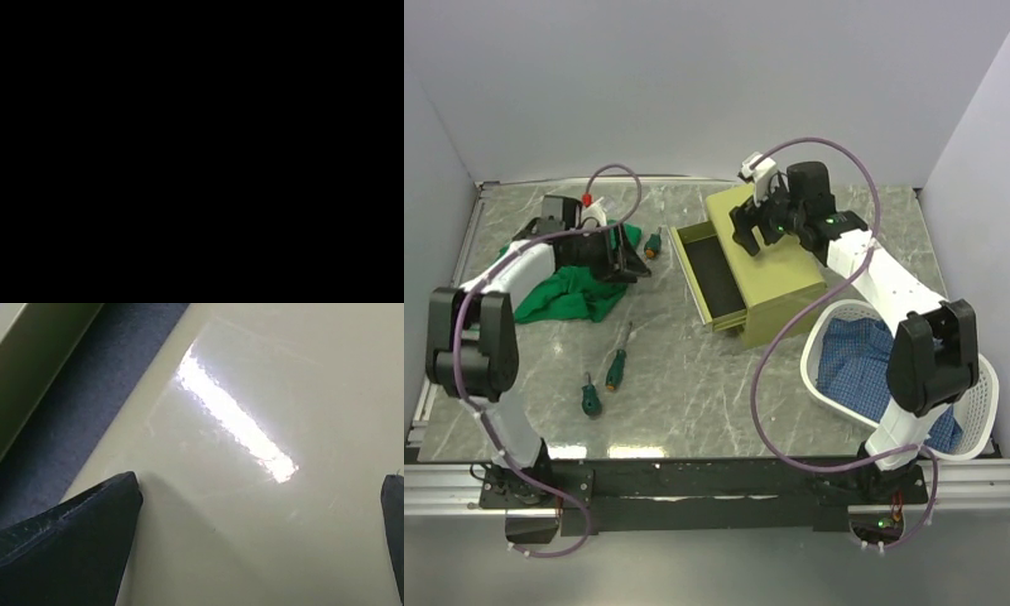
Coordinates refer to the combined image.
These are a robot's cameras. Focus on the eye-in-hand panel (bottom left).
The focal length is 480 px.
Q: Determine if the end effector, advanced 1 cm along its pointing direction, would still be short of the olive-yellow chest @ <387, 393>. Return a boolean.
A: True
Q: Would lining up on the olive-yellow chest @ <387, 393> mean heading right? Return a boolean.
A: True
